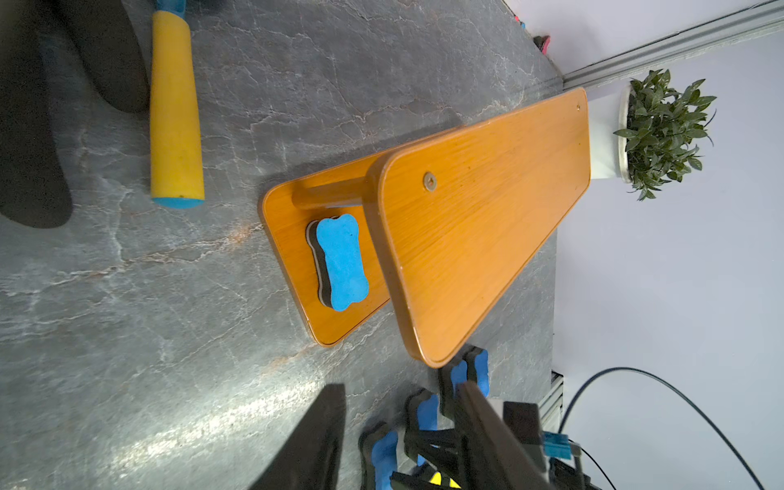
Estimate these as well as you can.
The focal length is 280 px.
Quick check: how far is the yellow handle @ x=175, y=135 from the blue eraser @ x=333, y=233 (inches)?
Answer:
4.3 inches
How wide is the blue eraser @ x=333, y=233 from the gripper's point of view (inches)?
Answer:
1.4 inches
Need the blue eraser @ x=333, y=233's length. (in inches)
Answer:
2.7 inches
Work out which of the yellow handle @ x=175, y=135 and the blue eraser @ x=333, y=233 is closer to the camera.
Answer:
the yellow handle
